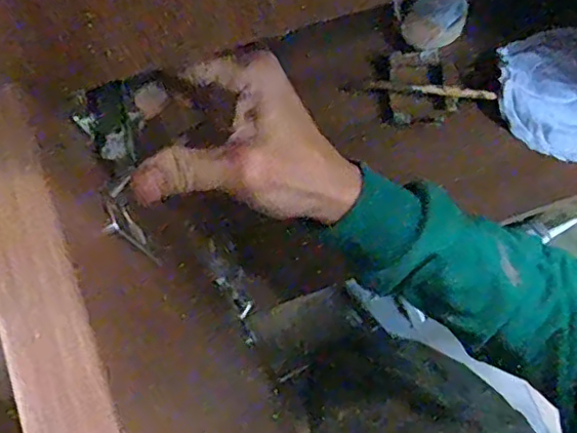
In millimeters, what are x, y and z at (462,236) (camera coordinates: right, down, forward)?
(105, 12, 363)

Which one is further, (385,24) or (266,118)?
(385,24)

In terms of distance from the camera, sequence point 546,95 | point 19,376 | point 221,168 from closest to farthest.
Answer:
point 19,376, point 221,168, point 546,95

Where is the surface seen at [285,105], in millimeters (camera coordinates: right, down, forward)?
(-1, -58, 319)

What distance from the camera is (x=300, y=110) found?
1.073 feet

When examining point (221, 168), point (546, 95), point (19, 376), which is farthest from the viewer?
point (546, 95)

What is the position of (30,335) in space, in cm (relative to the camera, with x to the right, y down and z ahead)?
(-7.0, 3.2, 18.3)

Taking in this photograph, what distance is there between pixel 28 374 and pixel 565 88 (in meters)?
0.640

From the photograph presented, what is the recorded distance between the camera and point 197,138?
308mm

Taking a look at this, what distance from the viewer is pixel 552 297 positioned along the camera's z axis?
366 millimetres

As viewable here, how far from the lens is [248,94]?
1.027 feet

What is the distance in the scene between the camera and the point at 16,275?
19.0 centimetres

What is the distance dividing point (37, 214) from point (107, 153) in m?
0.101

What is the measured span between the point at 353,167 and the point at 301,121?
0.043m

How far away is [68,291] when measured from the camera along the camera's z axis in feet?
0.632

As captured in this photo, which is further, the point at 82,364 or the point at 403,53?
the point at 403,53

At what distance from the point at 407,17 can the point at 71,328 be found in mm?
571

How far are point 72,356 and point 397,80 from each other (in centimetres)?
56.1

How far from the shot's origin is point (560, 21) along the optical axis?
2.128ft

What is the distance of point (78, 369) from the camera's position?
0.183m

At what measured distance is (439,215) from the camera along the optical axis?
14.28 inches

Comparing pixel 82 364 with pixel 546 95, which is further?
pixel 546 95
